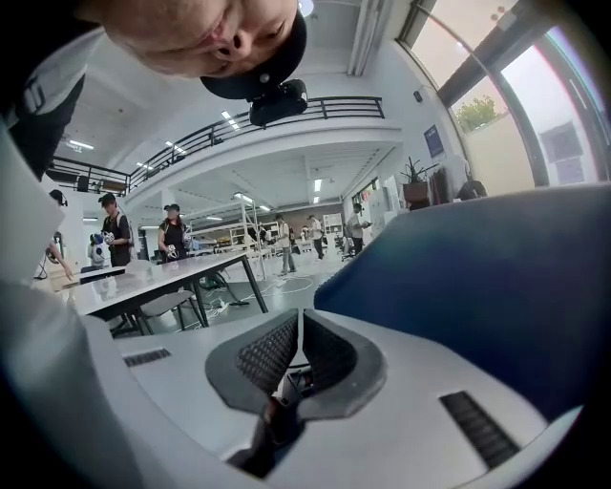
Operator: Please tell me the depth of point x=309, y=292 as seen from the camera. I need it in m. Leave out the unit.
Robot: 1.84
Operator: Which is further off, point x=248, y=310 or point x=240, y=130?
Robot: point x=240, y=130
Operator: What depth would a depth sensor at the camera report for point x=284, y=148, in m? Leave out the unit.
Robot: 2.34
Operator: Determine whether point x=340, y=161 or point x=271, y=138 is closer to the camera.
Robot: point x=271, y=138
